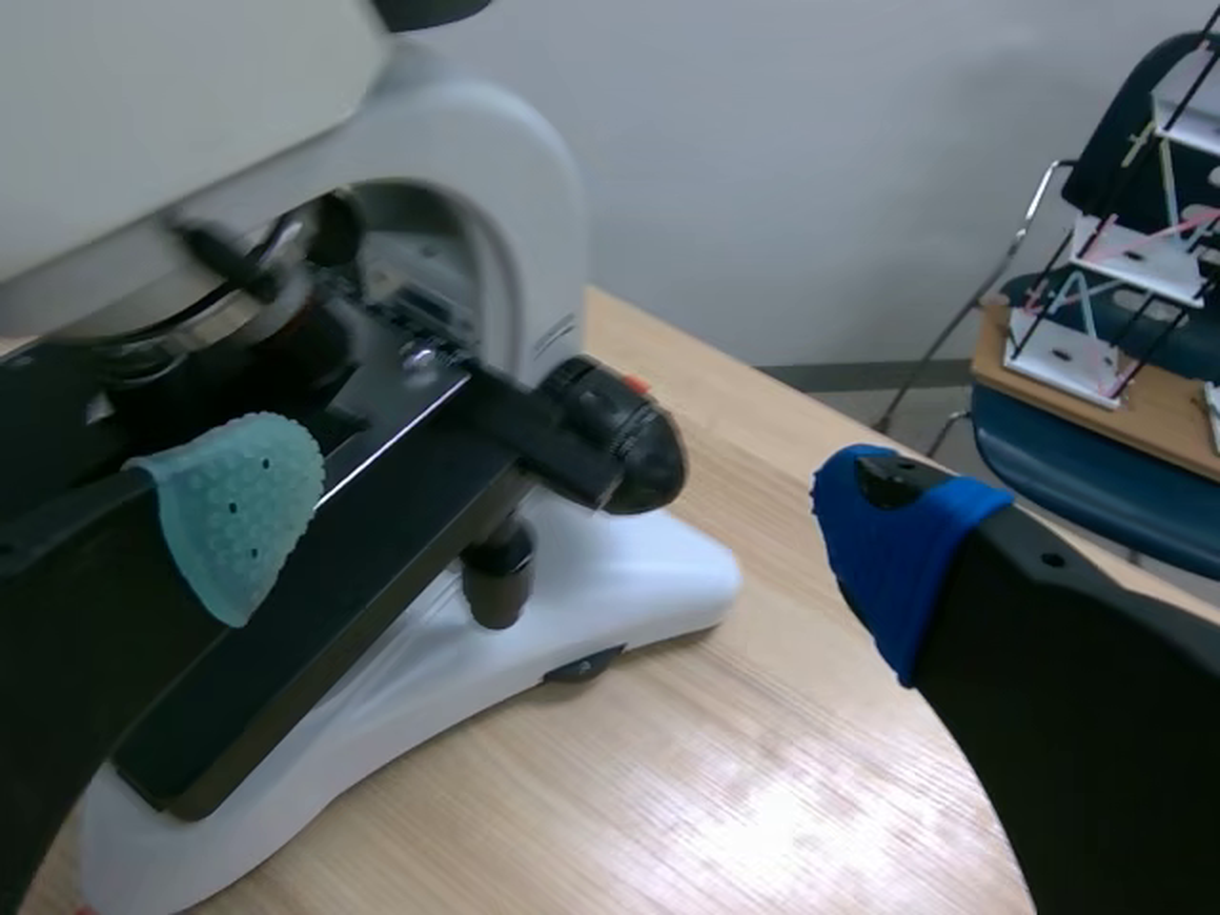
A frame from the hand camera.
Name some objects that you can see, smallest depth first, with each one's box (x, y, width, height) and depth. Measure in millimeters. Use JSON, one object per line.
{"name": "blue chair", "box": [970, 385, 250, 195], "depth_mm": 943}
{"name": "white tiered model structure", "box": [1005, 44, 215, 366], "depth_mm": 989}
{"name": "blue chair", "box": [873, 32, 347, 401], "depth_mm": 991}
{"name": "wooden board", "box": [972, 297, 248, 185], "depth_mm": 1030}

